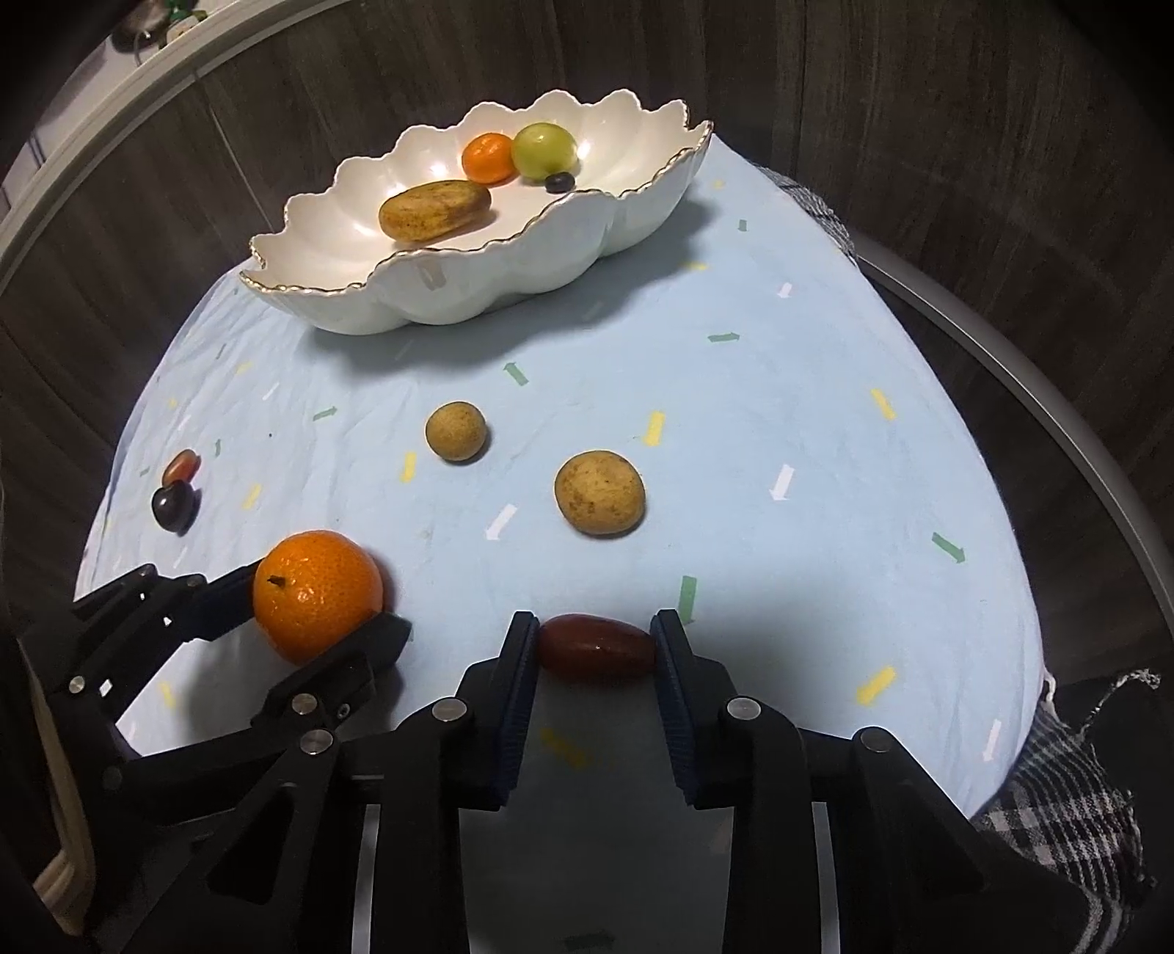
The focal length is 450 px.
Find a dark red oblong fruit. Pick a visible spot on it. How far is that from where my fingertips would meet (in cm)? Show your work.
Where the fingertips would meet: at (597, 629), depth ~ 12.9 cm
Dark red oblong fruit: at (580, 647), depth ~ 11.2 cm
Ahead = object depth - fingertip depth = 11.2 - 12.9 = -1.7 cm
Right of the fingertips ~ -0.4 cm
Down from the fingertips ~ 0.0 cm
Distance = sqrt(ahead**2 + right**2 + down**2) = sqrt((-1.7)**2 + (-0.4)**2 + 0.0**2) = 1.7 cm
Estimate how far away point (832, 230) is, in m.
0.229
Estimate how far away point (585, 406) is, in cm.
17.2
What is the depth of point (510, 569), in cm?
14.4
